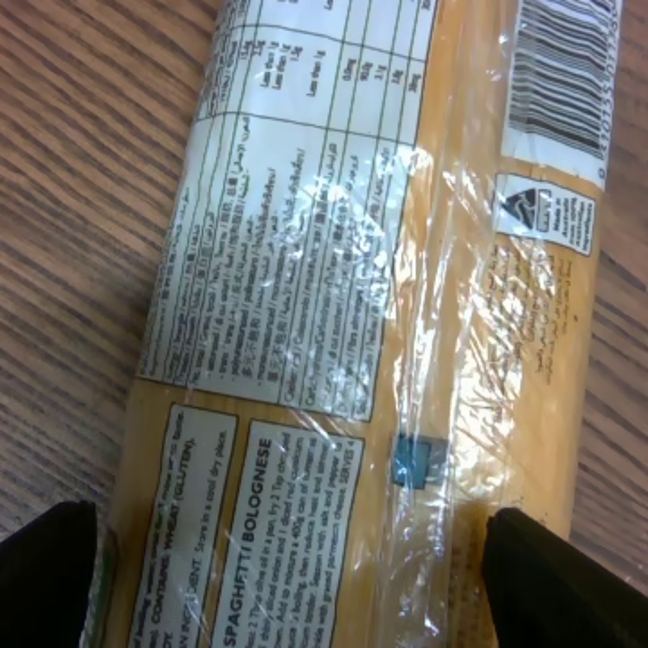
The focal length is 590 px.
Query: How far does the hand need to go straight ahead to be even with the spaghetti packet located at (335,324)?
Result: It's 1.4 cm.
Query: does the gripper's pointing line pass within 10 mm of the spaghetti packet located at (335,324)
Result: No
